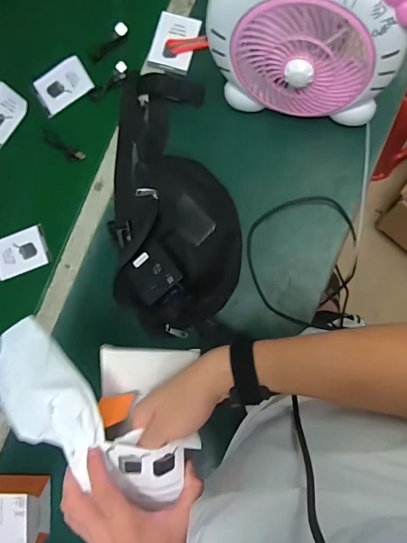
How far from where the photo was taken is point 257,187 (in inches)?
29.29

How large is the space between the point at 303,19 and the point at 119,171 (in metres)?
0.38

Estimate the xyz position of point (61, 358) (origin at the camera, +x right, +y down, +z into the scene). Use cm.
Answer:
(-12.6, 8.2, 37.7)

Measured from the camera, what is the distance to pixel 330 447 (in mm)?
297

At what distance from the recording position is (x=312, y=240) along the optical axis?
62.6cm

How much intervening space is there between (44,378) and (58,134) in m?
0.54

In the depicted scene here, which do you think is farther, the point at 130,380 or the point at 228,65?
the point at 228,65

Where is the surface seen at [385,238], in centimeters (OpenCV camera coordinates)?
(62.3, -10.9, 123.6)

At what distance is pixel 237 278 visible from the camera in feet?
2.11

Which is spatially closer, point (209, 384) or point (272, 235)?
point (209, 384)

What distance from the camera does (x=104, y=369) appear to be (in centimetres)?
40.8

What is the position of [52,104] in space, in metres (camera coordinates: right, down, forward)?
(-0.259, -0.296, 0.751)

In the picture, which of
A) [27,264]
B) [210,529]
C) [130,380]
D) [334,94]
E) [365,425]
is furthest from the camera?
[27,264]

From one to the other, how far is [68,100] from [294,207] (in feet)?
1.49

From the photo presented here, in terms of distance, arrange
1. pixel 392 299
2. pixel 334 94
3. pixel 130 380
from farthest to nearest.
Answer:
1. pixel 392 299
2. pixel 334 94
3. pixel 130 380

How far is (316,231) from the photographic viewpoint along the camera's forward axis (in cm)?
62.4

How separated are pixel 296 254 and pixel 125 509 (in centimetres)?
43.6

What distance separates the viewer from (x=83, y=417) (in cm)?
34.4

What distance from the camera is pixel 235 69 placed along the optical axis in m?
0.56

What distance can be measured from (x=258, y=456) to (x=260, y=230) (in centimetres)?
38.5

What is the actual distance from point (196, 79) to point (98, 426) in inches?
23.18

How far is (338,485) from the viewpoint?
24.6 centimetres
